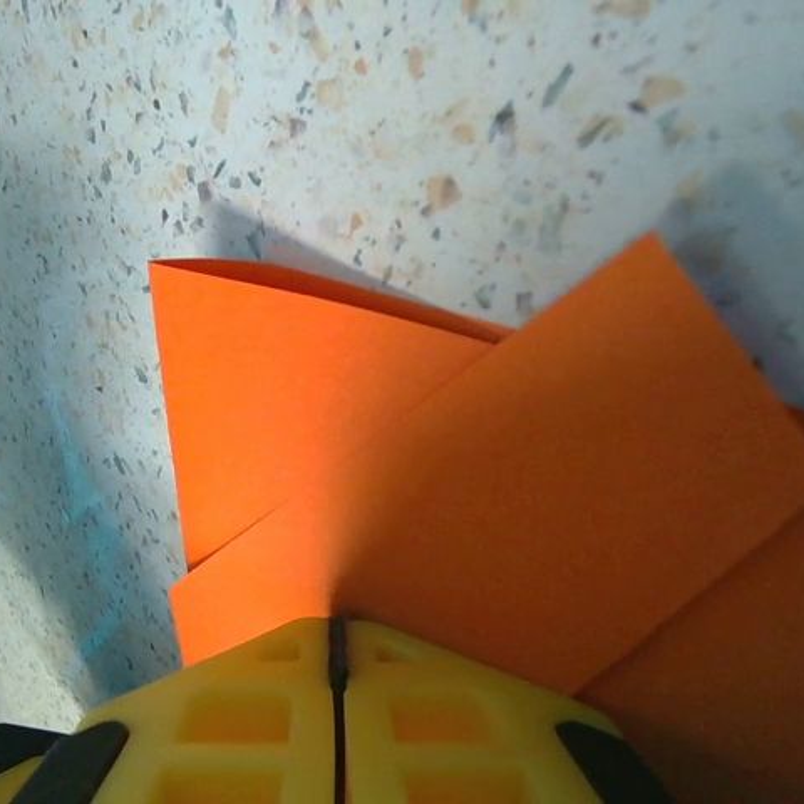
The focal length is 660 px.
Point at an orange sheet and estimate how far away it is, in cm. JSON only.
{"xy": [505, 526], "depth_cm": 6.7}
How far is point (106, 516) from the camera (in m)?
0.150
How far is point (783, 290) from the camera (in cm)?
4.6
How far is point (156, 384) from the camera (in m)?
0.116
